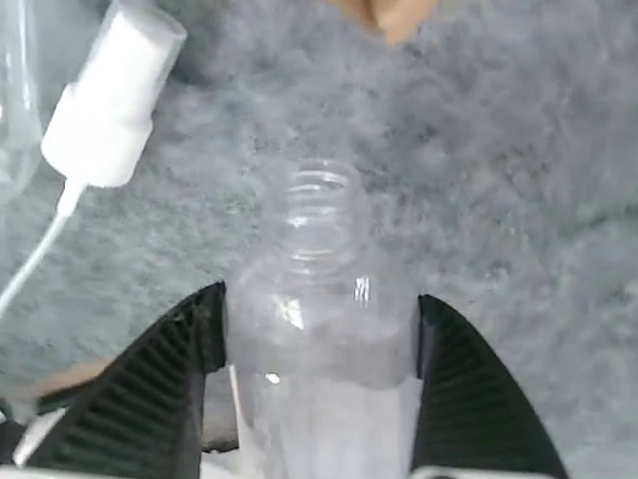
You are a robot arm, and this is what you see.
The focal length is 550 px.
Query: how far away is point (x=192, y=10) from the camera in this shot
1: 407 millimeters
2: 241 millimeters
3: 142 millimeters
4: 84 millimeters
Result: 3: 142 millimeters
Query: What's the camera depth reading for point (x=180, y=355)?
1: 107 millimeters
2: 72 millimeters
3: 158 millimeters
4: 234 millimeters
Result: 1: 107 millimeters
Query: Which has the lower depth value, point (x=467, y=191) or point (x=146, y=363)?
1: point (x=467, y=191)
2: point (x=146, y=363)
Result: 2: point (x=146, y=363)
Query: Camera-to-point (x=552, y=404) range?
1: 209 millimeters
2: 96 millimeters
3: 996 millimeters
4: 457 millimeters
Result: 1: 209 millimeters
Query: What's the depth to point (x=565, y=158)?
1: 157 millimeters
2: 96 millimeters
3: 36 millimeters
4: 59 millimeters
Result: 1: 157 millimeters
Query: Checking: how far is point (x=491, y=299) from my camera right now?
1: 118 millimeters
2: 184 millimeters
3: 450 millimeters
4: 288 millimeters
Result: 2: 184 millimeters
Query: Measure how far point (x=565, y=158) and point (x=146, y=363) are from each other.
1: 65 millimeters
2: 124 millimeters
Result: 2: 124 millimeters
